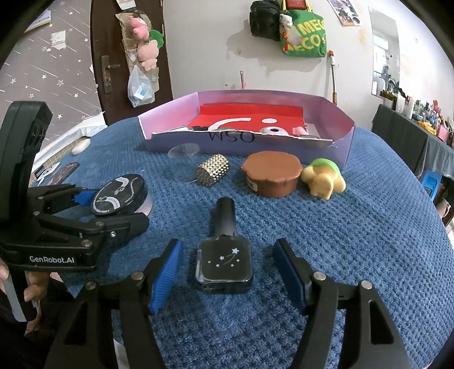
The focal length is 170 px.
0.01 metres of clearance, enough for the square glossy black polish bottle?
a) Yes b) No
b) No
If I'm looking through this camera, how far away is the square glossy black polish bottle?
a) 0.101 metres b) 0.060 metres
a) 0.101 metres
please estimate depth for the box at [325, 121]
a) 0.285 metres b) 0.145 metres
a) 0.285 metres
